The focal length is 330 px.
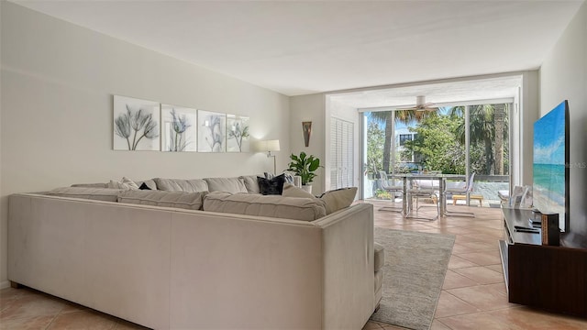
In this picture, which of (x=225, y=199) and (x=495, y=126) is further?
(x=495, y=126)

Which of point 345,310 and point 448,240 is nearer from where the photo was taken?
point 345,310

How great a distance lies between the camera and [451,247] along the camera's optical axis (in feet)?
12.8

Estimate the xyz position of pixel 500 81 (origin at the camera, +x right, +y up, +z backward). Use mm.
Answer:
(3459, 1403, -5508)

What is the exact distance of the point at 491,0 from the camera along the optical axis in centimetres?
282

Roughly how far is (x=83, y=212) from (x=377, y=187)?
282 inches

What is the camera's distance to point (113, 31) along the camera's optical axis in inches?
135

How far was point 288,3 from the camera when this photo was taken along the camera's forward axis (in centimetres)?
282

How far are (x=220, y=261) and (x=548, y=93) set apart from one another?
470cm

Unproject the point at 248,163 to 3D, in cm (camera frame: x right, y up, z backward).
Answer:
(-80, 2, -582)

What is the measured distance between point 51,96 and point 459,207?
7371mm

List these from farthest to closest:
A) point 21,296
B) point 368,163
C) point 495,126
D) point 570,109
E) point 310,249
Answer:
1. point 368,163
2. point 495,126
3. point 570,109
4. point 21,296
5. point 310,249

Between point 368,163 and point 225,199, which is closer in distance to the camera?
point 225,199

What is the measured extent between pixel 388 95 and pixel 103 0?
542cm

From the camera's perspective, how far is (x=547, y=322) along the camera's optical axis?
2.16 m

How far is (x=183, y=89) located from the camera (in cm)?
451

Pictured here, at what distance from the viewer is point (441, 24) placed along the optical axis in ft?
10.8

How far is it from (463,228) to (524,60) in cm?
254

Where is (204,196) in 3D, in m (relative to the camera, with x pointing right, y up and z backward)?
(-0.52, -0.19, -1.95)

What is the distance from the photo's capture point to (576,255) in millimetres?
2191

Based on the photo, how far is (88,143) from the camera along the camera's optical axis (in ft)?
11.0

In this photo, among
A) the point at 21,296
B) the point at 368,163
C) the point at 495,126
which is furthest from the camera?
the point at 368,163

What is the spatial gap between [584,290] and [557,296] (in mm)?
160
